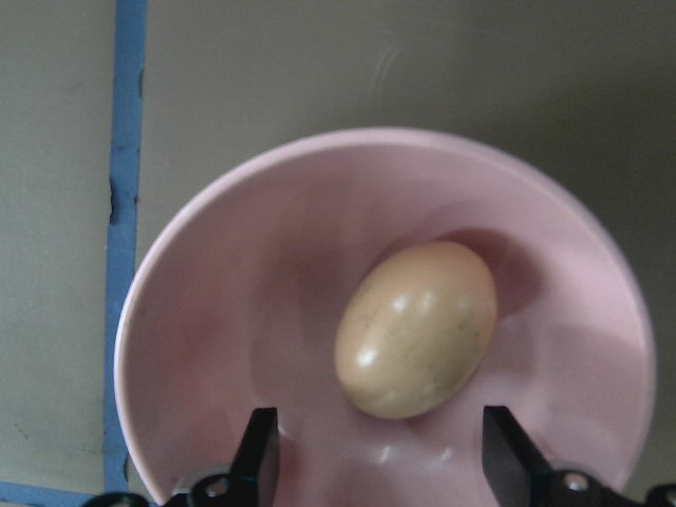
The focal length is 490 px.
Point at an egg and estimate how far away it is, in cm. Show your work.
Pixel: (416, 326)
Edges: (361, 410), (469, 249)
Apparent size = √((469 - 361)² + (410 - 249)²) = 194 px
Actual size ≈ 5.8 cm
Depth = focal length × actual size / apparent size = 490 × 5.8 / 194 = 14.6 cm
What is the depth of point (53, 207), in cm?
17.2
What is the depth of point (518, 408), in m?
0.15
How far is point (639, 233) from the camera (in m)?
0.16
